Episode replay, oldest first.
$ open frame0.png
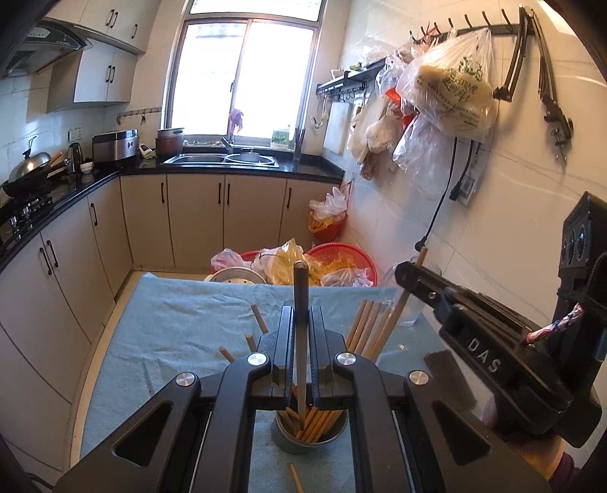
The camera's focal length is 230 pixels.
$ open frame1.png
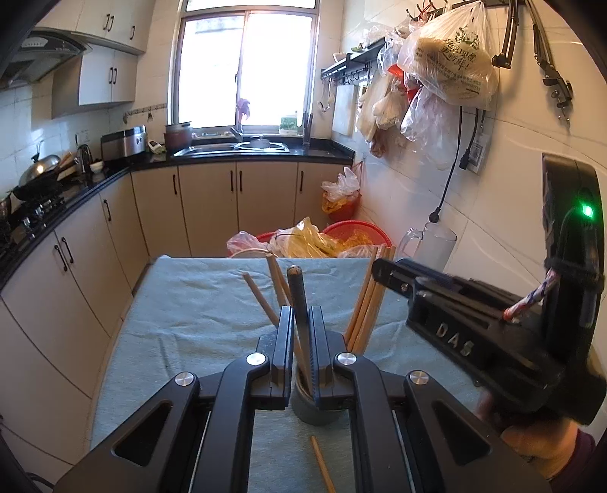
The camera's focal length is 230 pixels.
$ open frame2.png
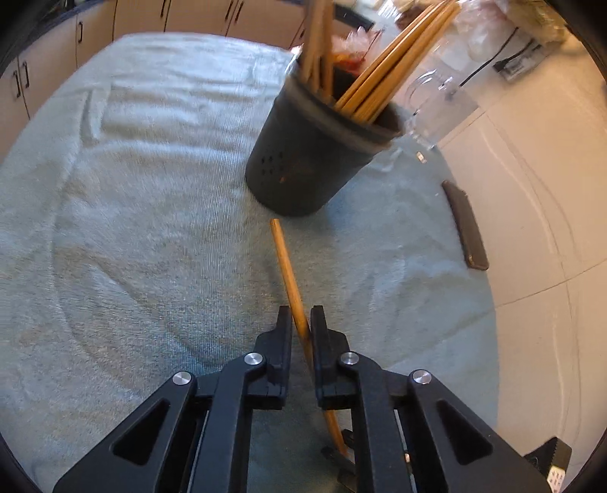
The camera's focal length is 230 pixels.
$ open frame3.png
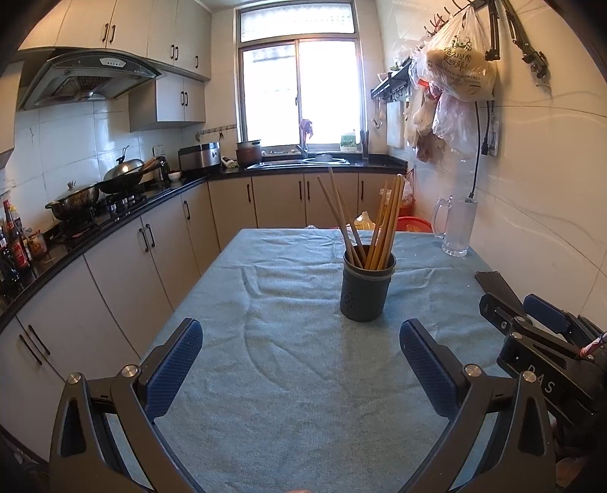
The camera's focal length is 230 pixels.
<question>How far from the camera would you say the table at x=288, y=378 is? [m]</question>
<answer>0.27 m.</answer>
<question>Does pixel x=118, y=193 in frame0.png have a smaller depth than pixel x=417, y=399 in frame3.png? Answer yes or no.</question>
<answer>No.</answer>
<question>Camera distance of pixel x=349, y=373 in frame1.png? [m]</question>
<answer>0.07 m.</answer>
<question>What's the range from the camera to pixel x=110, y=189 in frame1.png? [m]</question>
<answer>0.93 m.</answer>
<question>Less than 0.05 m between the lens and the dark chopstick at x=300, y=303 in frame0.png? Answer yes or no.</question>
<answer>No.</answer>
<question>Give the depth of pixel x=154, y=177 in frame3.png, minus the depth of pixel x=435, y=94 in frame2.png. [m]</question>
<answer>1.25 m.</answer>
